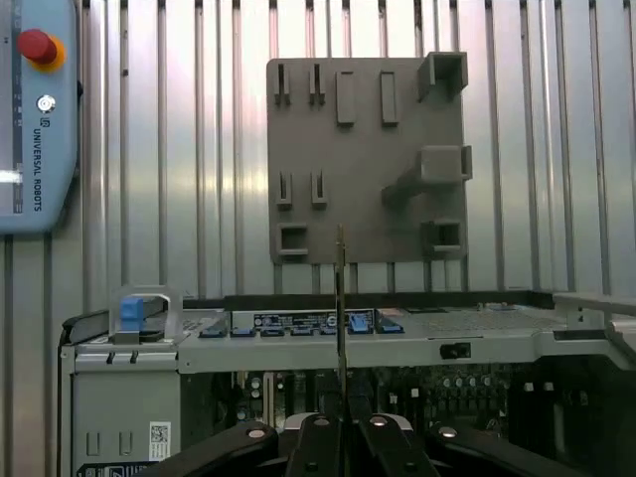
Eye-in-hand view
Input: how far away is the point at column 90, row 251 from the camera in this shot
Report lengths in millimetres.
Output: 406
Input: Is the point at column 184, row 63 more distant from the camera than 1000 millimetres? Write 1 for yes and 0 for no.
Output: 0
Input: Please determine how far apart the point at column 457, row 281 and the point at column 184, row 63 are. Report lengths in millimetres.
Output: 374
